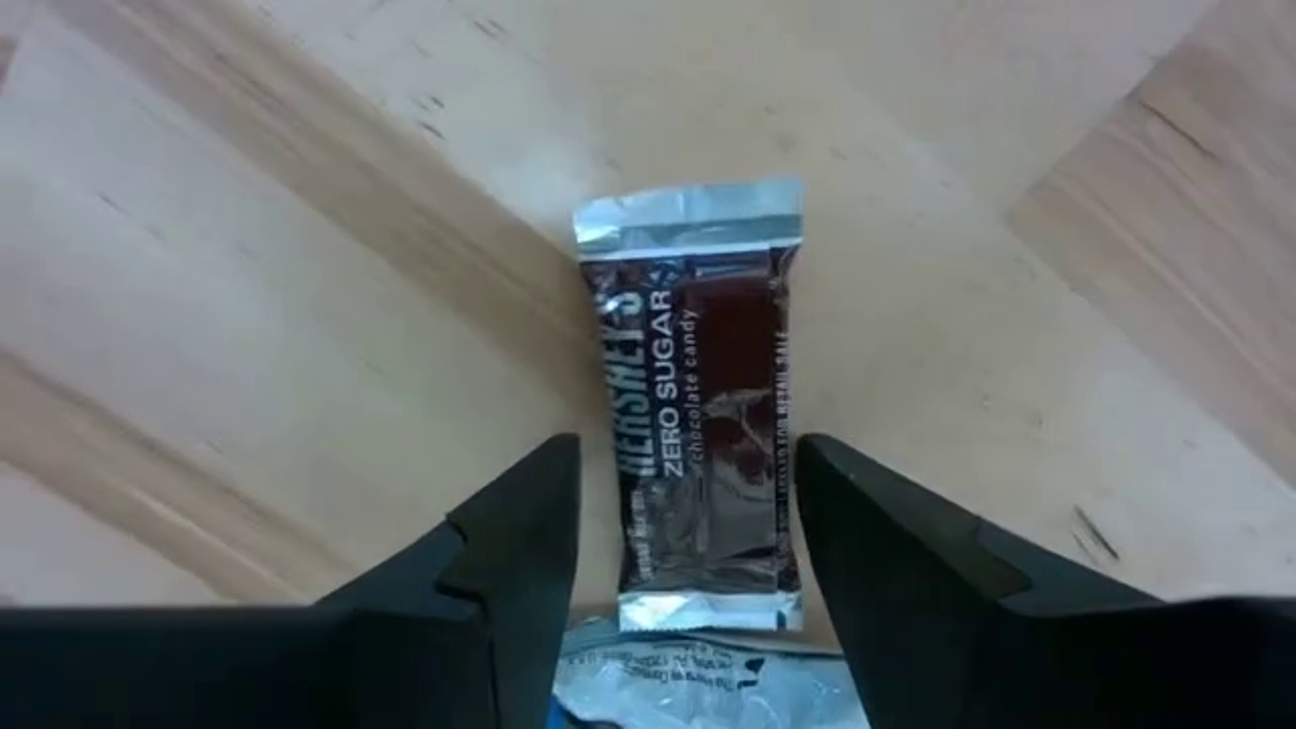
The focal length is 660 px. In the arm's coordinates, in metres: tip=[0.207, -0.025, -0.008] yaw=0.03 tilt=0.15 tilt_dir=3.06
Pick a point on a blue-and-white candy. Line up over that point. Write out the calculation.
Blue-and-white candy: pixel (679, 679)
Going straight down, the gripper lands at: (708, 472)
Gap right in the image ≈ -0.003 m
Gap up in the image ≈ -0.036 m
Image right, in the arm's axes = (cos(yaw), sin(yaw)) = (cos(0.03), sin(0.03)) = (1.000, 0.030)
Image up, in the arm's axes = (-sin(yaw), cos(yaw)) = (-0.030, 1.000)
Move = gap right × image right + gap up × image up = -0.003 × (1.000, 0.030) + (-0.036) × (-0.030, 1.000) = (-0.002, -0.036) m
Target = tip + move = (0.207, -0.025) + (-0.002, -0.036) = (0.205, -0.061) m
Length of the move = √((-0.002)² + (-0.036)²) = 0.036 m
Lined up already (within 0.02 m)? 0.036 ≥ 0.02, so no
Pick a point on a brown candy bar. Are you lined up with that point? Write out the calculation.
Brown candy bar: pixel (691, 416)
Going straight down, the gripper lands at: (708, 472)
Gap right in the image ≈ -0.003 m
Gap up in the image ≈ 0.013 m
Image right, in the arm's axes = (cos(yaw), sin(yaw)) = (cos(0.03), sin(0.03)) = (1.000, 0.030)
Image up, in the arm's axes = (-sin(yaw), cos(yaw)) = (-0.030, 1.000)
Move = gap right × image right + gap up × image up = -0.003 × (1.000, 0.030) + 0.013 × (-0.030, 1.000) = (-0.003, 0.013) m
Target = tip + move = (0.207, -0.025) + (-0.003, 0.013) = (0.204, -0.012) m
Length of the move = √((-0.003)² + 0.013²) = 0.013 m
Lined up (within 0.02 m)? 0.013 < 0.02, so yes
